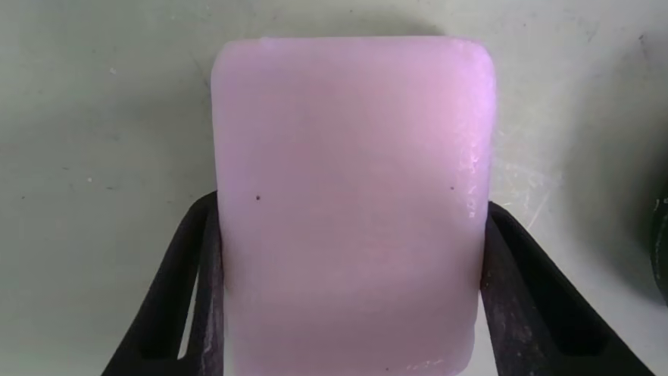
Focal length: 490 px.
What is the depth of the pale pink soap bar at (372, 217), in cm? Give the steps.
True span ≈ 6.2 cm
Edge pixels: (221, 220), (486, 216)
Span in the image = √((486 − 221)² + (220 − 216)²) = 265 px
Depth = focal length × true span ÷ span in the image = 490 × 6.2 ÷ 265 = 11.5 cm
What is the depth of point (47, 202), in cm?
13.0
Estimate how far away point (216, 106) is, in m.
0.11
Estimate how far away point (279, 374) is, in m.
0.12
